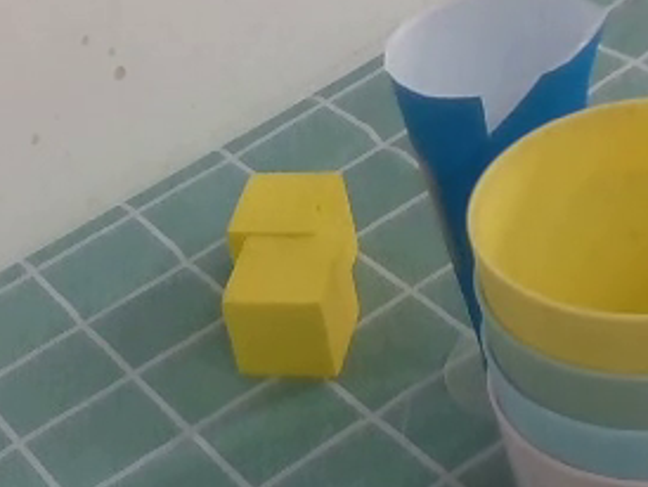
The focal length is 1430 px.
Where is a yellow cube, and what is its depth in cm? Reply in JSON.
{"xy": [292, 291], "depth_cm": 48.7}
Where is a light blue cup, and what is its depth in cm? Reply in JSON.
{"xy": [623, 455], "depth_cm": 32.4}
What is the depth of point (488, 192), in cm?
34.3
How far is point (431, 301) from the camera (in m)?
0.522
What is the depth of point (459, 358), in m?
0.495
